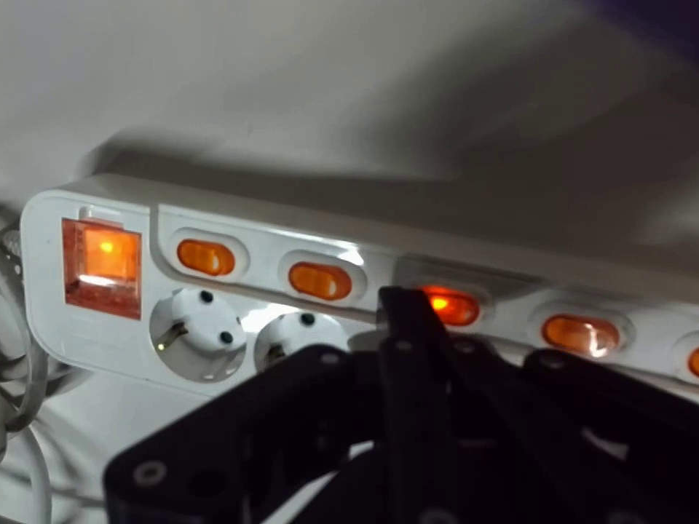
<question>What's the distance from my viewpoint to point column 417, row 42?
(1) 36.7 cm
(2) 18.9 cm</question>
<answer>2</answer>
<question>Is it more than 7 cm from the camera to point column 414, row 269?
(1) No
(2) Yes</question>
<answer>2</answer>
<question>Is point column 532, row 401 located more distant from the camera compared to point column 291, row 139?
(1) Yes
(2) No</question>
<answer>2</answer>
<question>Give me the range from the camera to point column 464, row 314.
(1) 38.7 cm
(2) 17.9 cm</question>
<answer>2</answer>
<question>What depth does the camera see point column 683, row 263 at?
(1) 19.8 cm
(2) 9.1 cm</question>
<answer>1</answer>
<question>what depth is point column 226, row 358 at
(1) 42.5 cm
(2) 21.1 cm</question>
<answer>2</answer>
